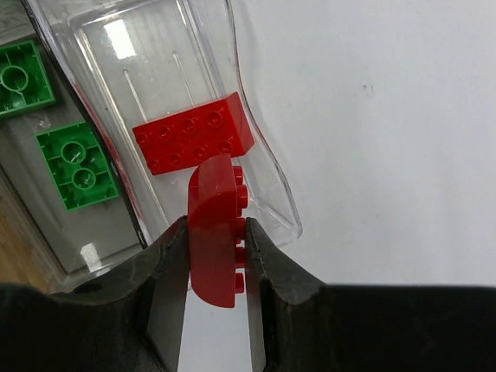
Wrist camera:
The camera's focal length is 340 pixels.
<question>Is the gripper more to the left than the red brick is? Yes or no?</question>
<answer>No</answer>
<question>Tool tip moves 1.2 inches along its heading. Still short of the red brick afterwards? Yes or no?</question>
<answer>Yes</answer>
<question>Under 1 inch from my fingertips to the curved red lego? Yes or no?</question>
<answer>Yes</answer>
